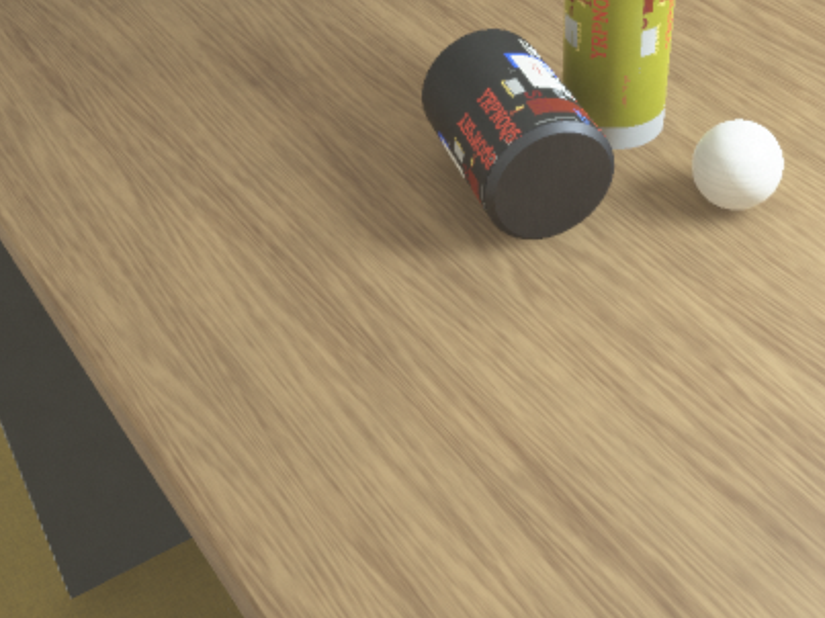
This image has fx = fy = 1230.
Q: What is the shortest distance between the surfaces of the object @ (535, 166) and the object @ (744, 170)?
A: 0.048 m
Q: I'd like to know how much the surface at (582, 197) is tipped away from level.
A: 90 degrees
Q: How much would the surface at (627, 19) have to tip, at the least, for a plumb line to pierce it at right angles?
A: 90 degrees
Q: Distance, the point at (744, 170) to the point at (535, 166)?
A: 0.114 m
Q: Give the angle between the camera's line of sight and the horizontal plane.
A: 42 degrees
